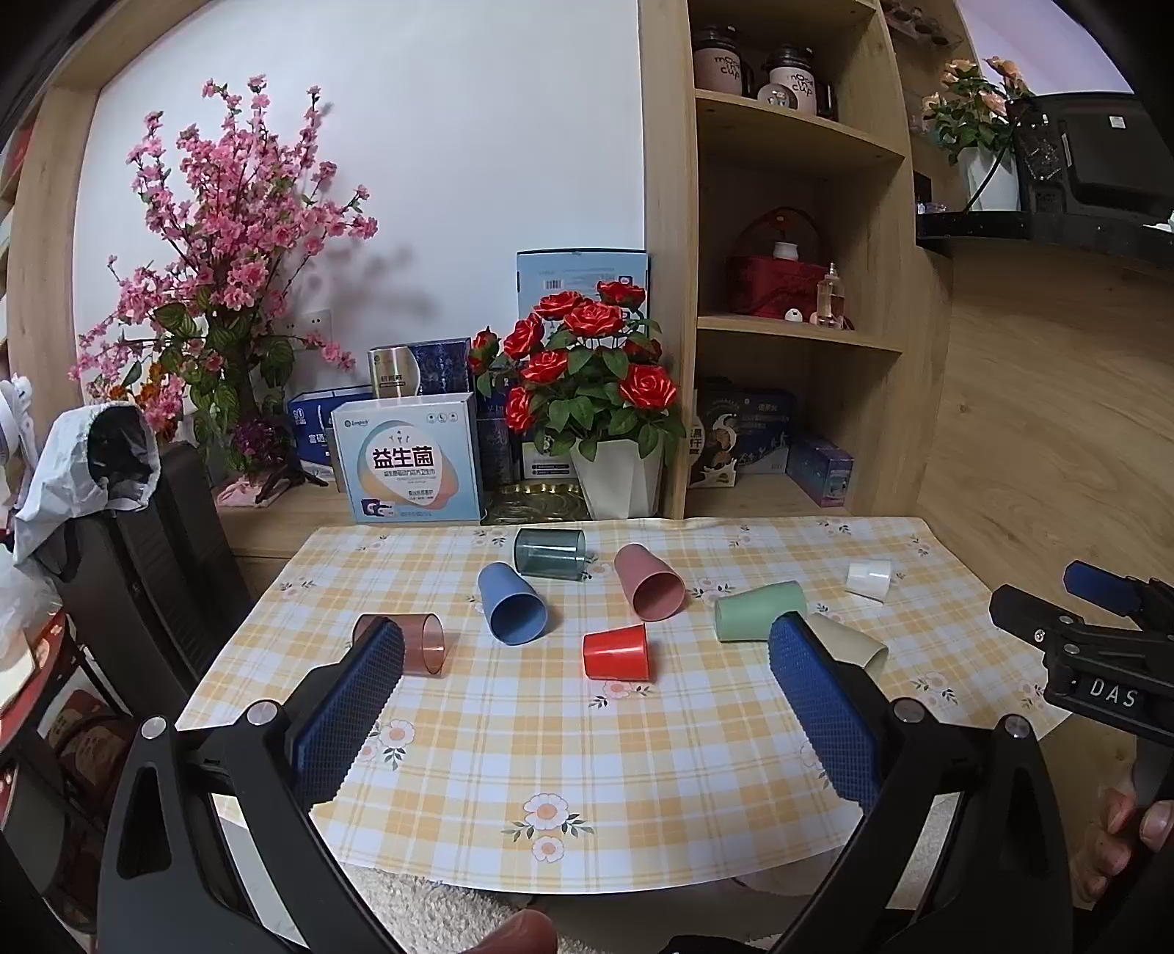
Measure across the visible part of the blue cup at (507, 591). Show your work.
Physical size ~ 11.0 cm
Endpoints: (496, 562), (527, 642)
Apparent size = sqrt((527 - 496)**2 + (642 - 562)**2) = 86 px
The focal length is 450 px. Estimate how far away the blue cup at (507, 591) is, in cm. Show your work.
Distance = focal length * physical size / apparent size = 450 * 11.0 / 86 = 57.6 cm
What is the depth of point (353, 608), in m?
0.566
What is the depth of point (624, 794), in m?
0.338
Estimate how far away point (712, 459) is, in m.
0.954
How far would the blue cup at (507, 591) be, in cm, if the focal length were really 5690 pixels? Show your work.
Distance = focal length * physical size / apparent size = 5690 * 11.0 / 86 = 727.8 cm
